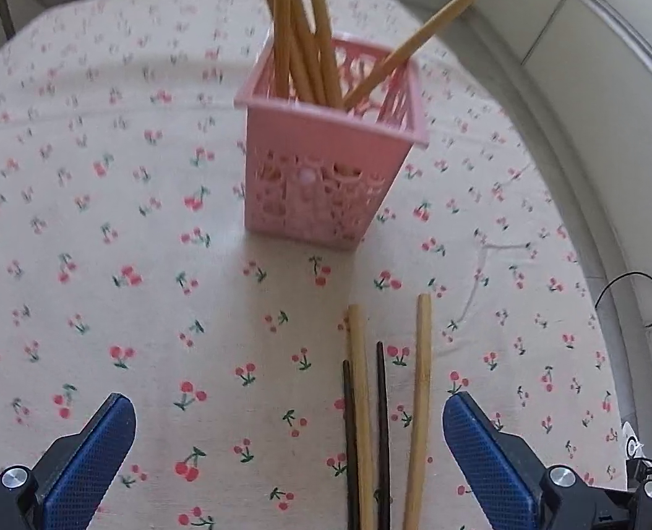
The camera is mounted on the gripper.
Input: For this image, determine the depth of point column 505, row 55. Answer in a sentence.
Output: The camera is separated from point column 505, row 55 by 92.0 centimeters.
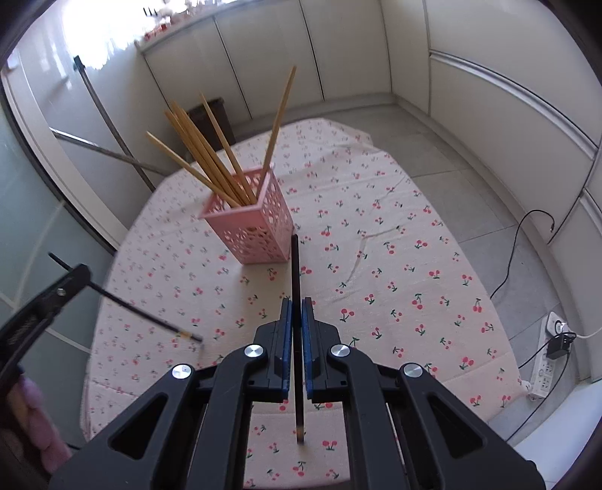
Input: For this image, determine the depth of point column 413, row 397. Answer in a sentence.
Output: The camera is separated from point column 413, row 397 by 4.8 centimeters.
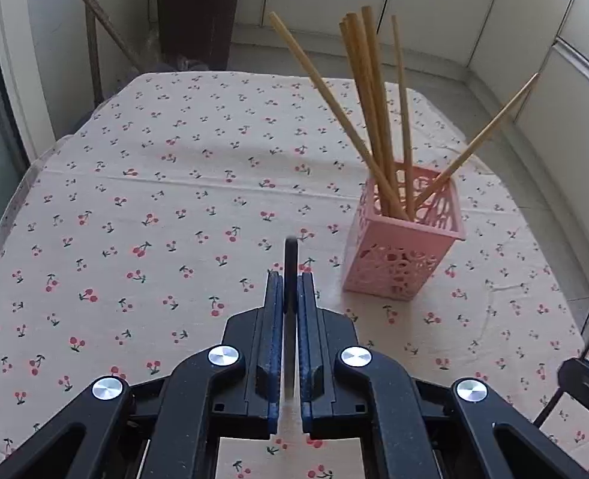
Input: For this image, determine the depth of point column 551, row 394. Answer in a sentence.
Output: The camera is separated from point column 551, row 394 by 27.7 centimeters.
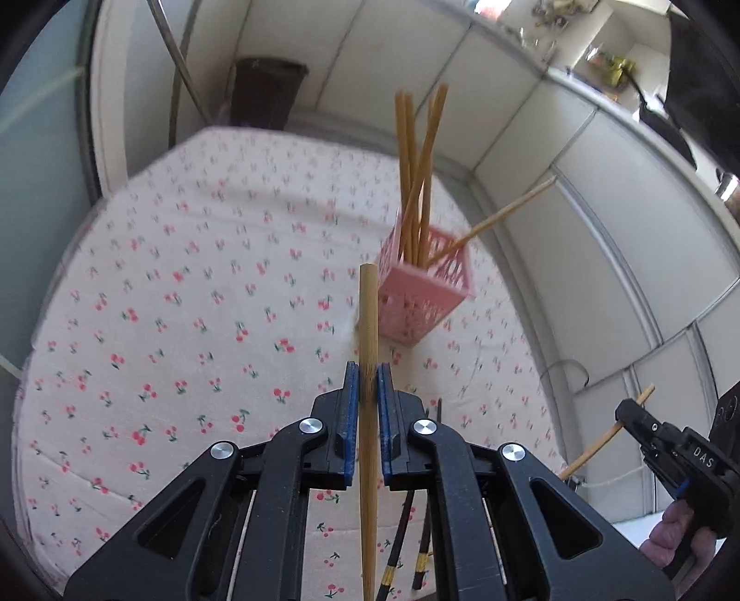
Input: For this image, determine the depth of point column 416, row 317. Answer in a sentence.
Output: The camera is separated from point column 416, row 317 by 25.6 centimeters.
